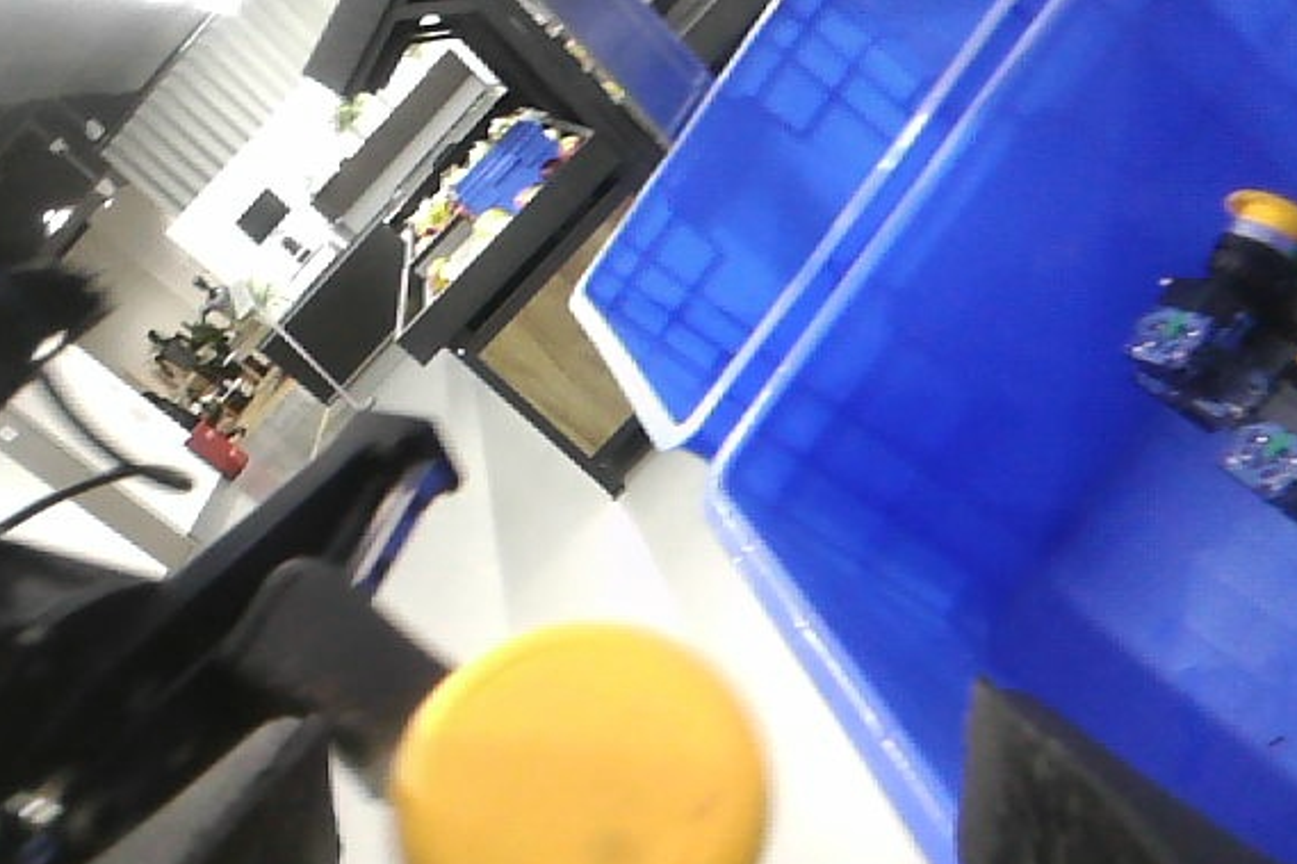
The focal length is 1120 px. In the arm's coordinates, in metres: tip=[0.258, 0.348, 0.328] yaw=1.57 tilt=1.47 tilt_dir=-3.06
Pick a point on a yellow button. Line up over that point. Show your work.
Yellow button: pixel (577, 789)
Going straight down, the gripper lands at: (653, 788)
Error right in the image ≈ -0.003 m
Error up in the image ≈ -0.005 m
Image right, in the arm's axes = (cos(yaw), sin(yaw)) = (cos(1.57), sin(1.57)) = (0.001, 1.000)
Image up, in the arm's axes = (-sin(yaw), cos(yaw)) = (-1.000, 0.001)
Move = error right × image right + error up × image up = -0.003 × (0.001, 1.000) + (-0.005) × (-1.000, 0.001) = (0.005, -0.003) m
New position = tip + move = (0.258, 0.348) + (0.005, -0.003) = (0.263, 0.345) m
Length of the move = √(0.005² + (-0.003)²) = 0.006 m
Lined up before the move (within 0.02 m)? 0.006 < 0.02, so yes
